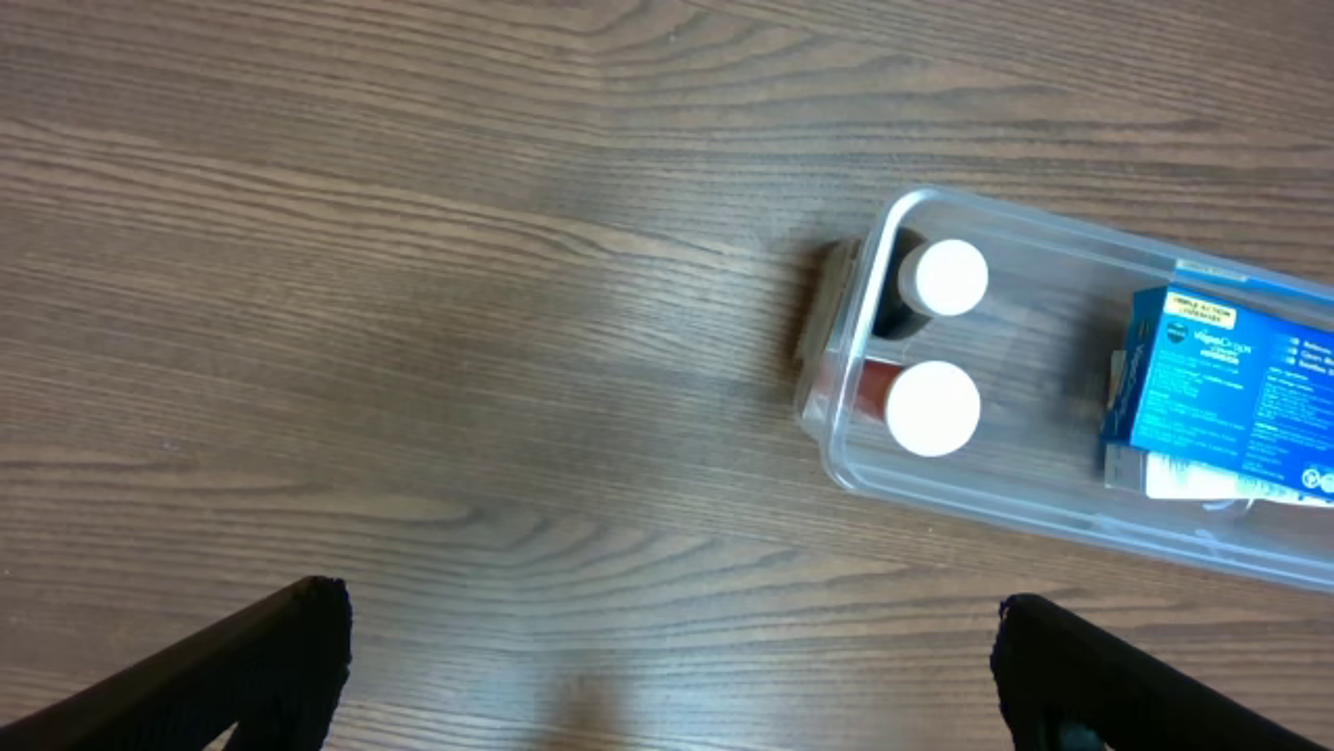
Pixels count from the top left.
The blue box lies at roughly 33.0 cm from the camera.
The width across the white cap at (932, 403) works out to 3.4 cm.
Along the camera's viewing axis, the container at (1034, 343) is 39.1 cm out.
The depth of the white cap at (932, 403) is 24.3 cm.
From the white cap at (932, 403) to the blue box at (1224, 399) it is 20.0 cm.
